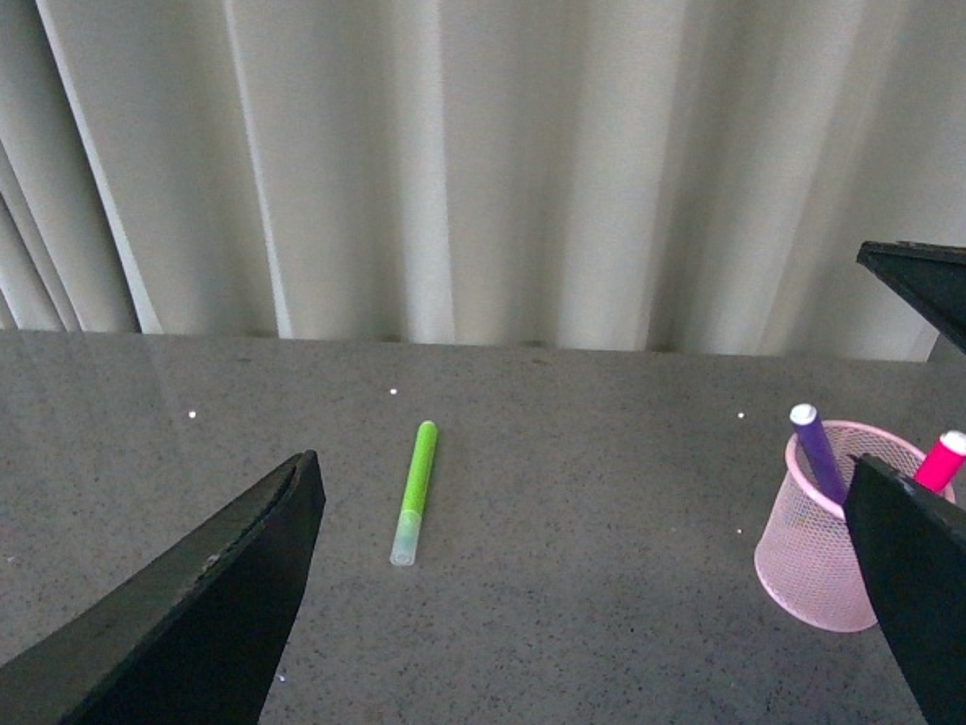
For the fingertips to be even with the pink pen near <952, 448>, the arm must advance 163 millimetres.
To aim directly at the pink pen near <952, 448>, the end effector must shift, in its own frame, down.
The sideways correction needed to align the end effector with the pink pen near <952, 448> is 198 millimetres to the right.
